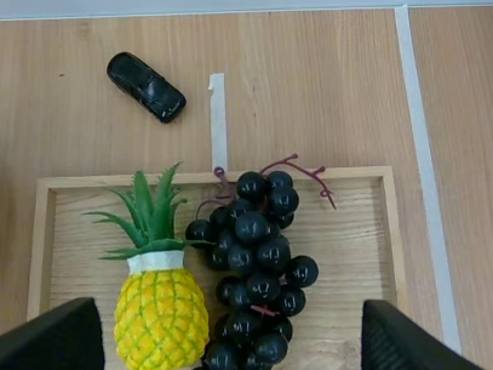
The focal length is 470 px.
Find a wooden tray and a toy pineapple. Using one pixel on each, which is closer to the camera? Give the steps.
Wooden tray: pixel (355, 245), depth ≈ 35.2 cm
Toy pineapple: pixel (161, 316), depth ≈ 27.9 cm
Compare the depths: 27.9 < 35.2
Answer: toy pineapple
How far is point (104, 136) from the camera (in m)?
0.375
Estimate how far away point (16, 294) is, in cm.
34.3
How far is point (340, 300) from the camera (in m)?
0.342
